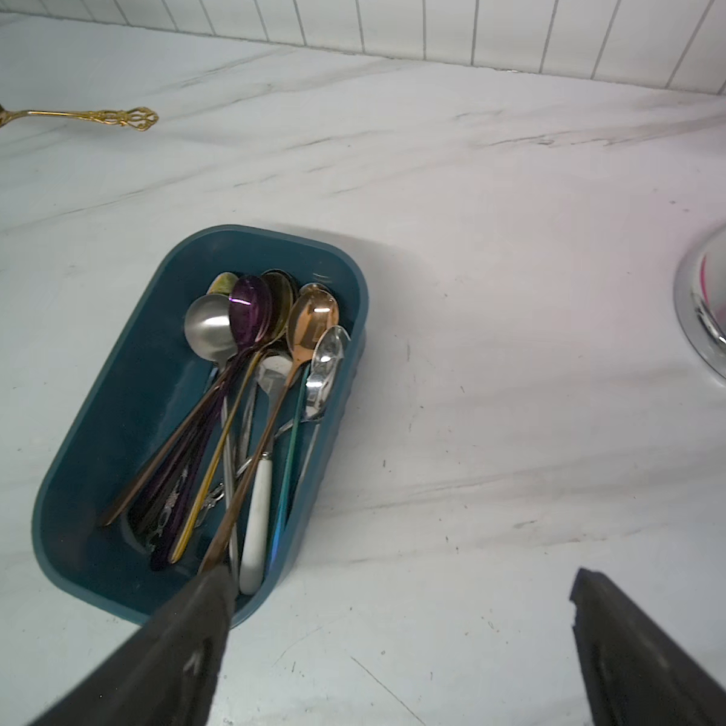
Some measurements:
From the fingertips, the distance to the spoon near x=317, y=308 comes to 249mm.
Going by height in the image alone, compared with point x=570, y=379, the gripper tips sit lower.
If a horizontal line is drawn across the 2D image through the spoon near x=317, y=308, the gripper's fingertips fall below it.
